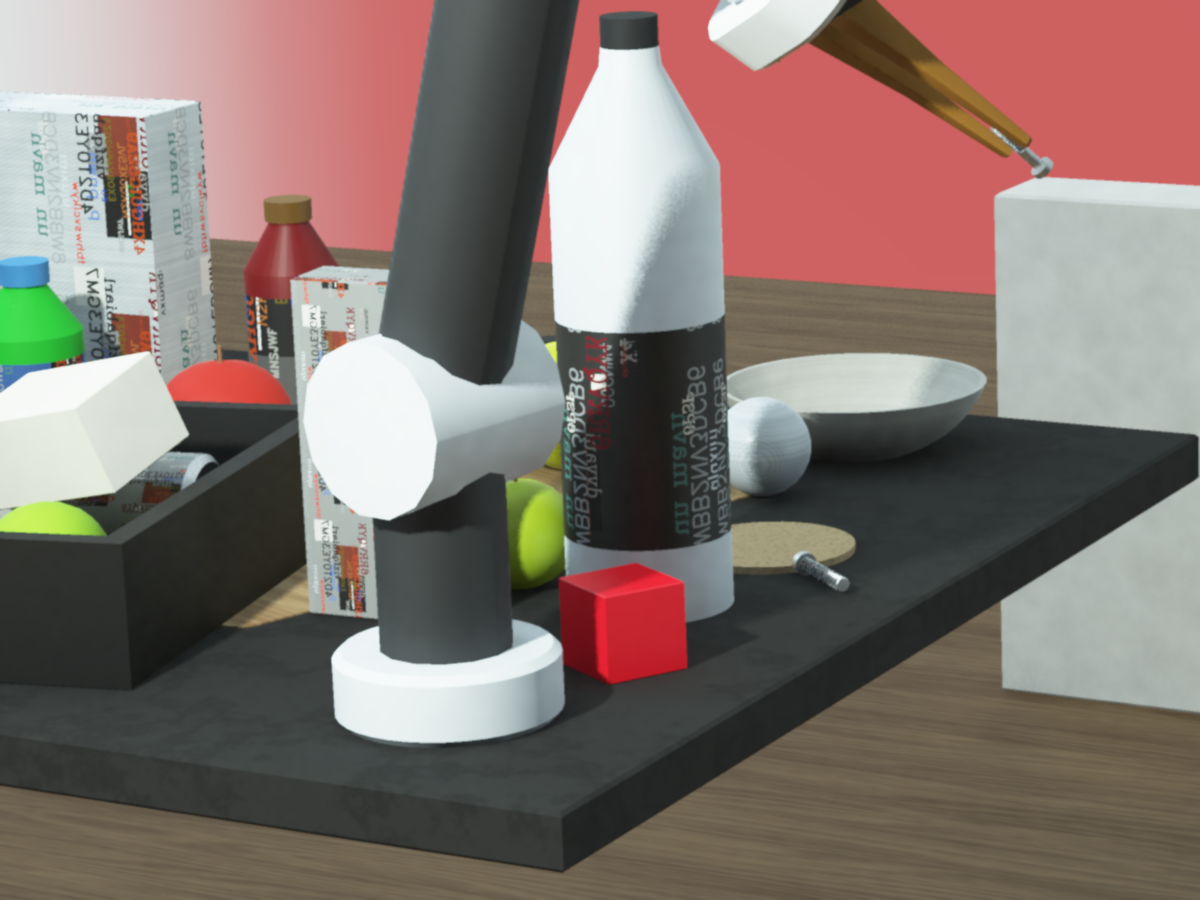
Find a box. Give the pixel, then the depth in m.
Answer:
[84, 429], 2.128 m

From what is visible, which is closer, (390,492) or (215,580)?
(390,492)

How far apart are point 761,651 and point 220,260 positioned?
5704 mm

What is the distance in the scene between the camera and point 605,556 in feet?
6.966

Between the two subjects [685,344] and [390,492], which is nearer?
[390,492]

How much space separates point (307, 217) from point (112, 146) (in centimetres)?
14.2

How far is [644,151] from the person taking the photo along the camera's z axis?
2075 mm

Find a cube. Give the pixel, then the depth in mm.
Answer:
(623, 623), 2023 mm

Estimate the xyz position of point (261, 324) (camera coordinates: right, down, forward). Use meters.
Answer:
(-0.211, -0.078, 2.565)

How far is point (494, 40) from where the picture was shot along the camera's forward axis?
6.052ft

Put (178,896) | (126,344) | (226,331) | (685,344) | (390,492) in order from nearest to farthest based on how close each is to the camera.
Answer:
1. (390,492)
2. (685,344)
3. (126,344)
4. (178,896)
5. (226,331)

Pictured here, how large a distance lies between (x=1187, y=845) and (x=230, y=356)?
1811mm

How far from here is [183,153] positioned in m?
2.509

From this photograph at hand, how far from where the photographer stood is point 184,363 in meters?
2.529

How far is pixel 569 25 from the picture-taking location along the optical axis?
6.111 feet

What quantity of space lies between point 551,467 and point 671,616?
1.427 feet

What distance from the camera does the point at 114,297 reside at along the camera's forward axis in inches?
98.90

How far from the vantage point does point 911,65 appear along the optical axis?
1677 mm

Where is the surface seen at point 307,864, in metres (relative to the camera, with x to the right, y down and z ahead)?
(-0.311, 0.441, 4.372)
